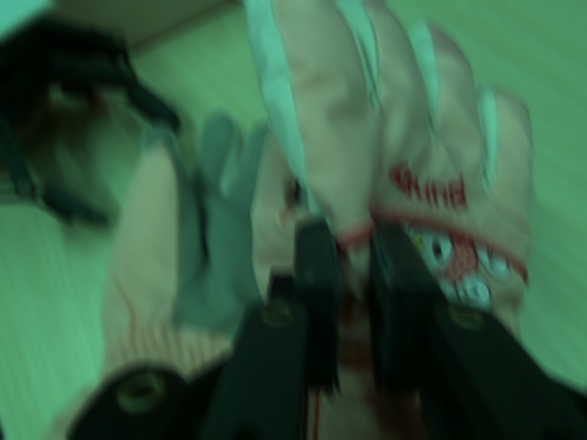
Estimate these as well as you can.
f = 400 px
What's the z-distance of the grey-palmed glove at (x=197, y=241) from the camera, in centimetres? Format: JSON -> {"value_cm": 21.4}
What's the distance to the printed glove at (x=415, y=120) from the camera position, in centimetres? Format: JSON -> {"value_cm": 11.8}
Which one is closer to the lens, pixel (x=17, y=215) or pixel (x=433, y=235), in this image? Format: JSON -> {"value": "pixel (x=433, y=235)"}
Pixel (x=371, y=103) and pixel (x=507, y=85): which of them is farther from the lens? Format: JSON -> {"value": "pixel (x=507, y=85)"}
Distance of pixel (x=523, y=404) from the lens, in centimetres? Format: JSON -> {"value_cm": 4.9}
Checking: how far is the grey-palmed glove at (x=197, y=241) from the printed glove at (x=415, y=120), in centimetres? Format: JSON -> {"value_cm": 13.7}
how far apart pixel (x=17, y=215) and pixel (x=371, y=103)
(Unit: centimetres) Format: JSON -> {"value_cm": 27.6}
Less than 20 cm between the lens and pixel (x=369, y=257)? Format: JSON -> {"value": true}
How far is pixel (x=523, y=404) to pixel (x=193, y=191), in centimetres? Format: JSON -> {"value_cm": 21.1}
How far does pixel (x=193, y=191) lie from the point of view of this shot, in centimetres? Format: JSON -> {"value_cm": 23.7}
